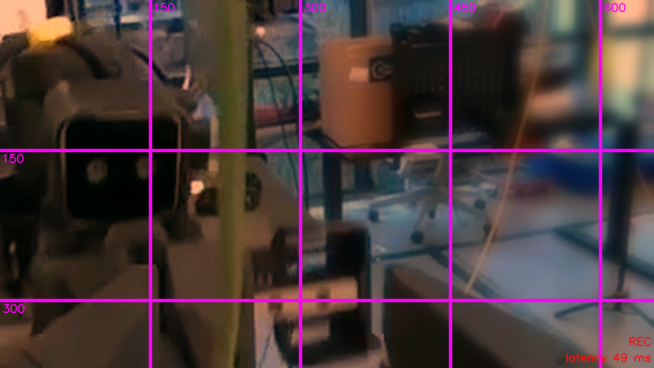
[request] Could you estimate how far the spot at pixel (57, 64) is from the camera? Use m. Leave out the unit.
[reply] 0.25
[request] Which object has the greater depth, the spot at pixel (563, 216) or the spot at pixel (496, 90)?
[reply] spot at pixel (563, 216)
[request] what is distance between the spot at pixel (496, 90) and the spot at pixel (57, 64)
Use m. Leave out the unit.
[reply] 2.28
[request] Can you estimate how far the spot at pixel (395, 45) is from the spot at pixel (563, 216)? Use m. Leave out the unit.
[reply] 1.91
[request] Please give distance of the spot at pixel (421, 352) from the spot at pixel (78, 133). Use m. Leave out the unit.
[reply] 0.15
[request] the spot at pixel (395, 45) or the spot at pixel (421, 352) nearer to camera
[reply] spot at pixel (421, 352)
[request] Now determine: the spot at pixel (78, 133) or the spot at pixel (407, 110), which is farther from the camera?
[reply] spot at pixel (407, 110)
